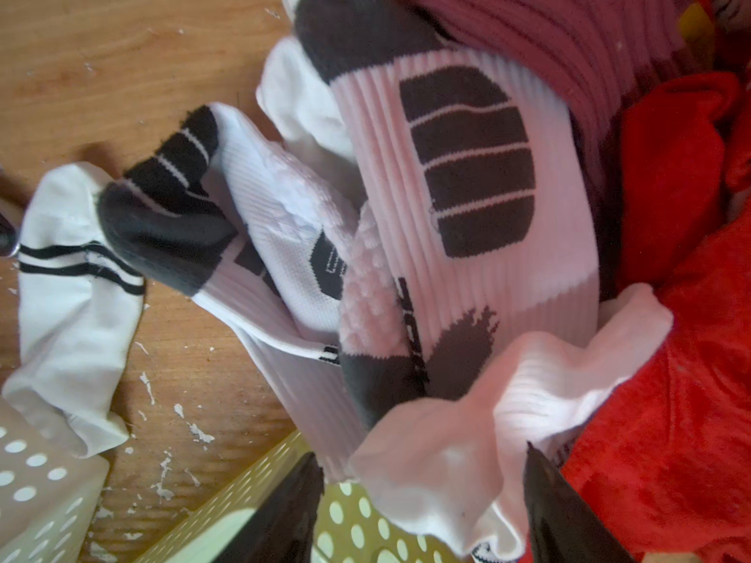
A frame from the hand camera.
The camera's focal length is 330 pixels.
Panning which way, right or left, would be a mistake if you want the sock at (83, 289) centred in the shot?
Answer: Right
Someone who gets it wrong says the sock at (83, 289) is on which side of the gripper in the camera view, right or left?
Answer: Right
